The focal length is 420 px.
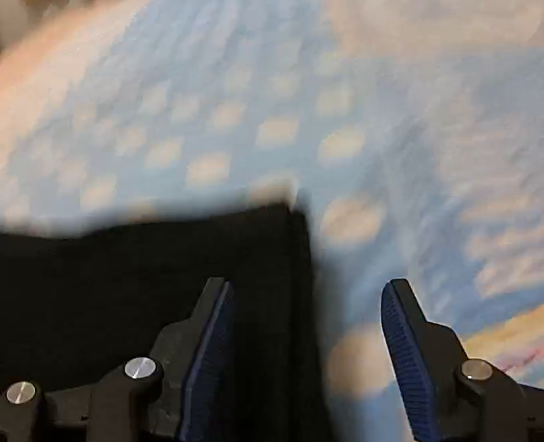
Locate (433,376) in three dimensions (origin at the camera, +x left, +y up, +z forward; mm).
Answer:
(-32, -32, 75)

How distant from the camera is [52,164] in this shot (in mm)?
359

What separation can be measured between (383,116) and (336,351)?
181 millimetres

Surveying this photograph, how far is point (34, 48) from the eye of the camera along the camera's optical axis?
36.36 inches

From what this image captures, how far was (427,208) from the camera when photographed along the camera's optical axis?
20.9 cm

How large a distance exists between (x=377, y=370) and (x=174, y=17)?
0.716m

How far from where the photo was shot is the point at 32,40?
103.8 cm

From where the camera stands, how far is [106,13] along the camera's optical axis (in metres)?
0.992

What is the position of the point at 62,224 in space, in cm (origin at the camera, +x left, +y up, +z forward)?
(15.5, -0.5, 27.9)

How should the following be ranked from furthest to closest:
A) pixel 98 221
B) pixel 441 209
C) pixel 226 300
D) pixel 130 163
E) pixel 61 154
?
pixel 61 154 > pixel 130 163 > pixel 98 221 > pixel 441 209 > pixel 226 300

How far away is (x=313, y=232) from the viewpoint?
0.712 ft

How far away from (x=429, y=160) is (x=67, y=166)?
304 mm

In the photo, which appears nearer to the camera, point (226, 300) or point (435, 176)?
point (226, 300)

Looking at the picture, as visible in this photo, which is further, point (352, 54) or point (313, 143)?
point (352, 54)

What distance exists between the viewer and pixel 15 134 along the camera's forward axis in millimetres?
457

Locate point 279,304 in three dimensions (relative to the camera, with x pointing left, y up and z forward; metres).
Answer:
(-0.003, -0.032, 0.155)

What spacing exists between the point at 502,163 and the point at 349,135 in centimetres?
10.4

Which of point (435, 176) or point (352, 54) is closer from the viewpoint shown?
point (435, 176)

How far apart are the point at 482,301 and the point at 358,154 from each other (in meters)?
0.126

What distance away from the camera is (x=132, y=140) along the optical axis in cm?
34.7

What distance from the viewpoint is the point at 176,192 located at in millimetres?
271

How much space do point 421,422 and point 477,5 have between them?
20.89 inches

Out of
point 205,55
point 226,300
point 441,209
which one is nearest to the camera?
point 226,300
